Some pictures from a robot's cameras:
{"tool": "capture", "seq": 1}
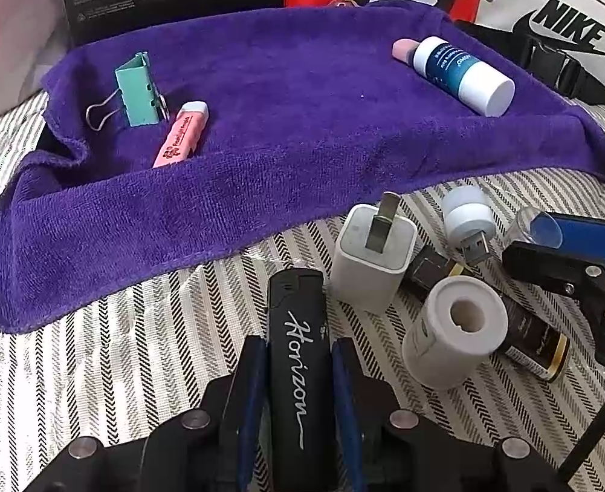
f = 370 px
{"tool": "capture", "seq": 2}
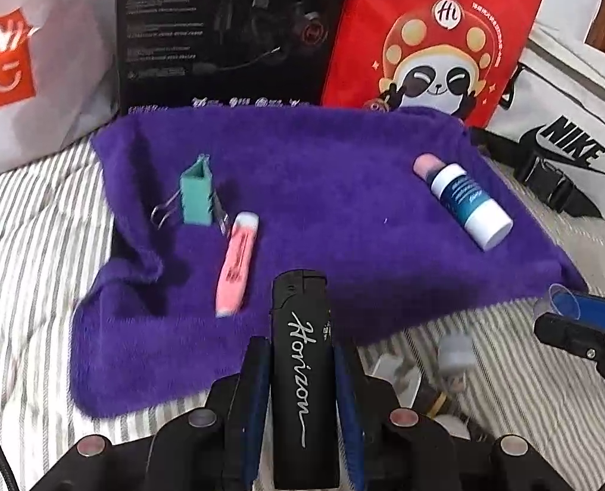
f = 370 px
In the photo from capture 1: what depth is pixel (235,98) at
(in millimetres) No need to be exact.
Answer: 227 mm
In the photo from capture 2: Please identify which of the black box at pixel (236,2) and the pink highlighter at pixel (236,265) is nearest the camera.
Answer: the pink highlighter
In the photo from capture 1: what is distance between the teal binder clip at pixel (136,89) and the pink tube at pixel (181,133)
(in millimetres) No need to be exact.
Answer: 48 mm
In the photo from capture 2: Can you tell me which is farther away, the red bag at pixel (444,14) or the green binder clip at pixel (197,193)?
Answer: the red bag
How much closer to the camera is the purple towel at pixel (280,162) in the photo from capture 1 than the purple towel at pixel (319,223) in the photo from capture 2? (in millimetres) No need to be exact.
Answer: 128 mm
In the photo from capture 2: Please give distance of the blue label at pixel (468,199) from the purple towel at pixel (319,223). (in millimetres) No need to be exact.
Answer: 128 mm
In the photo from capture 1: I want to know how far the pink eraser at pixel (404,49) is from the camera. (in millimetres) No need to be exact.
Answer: 269 mm
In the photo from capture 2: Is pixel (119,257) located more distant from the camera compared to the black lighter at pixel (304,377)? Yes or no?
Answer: yes
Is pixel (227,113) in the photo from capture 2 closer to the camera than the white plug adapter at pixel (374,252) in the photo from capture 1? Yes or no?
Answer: no
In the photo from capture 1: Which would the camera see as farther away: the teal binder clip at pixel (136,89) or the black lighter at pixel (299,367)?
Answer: the teal binder clip
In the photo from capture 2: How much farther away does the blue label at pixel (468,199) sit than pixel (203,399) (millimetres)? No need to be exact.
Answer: 108 mm
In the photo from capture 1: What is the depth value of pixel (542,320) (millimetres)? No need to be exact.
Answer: 126 mm
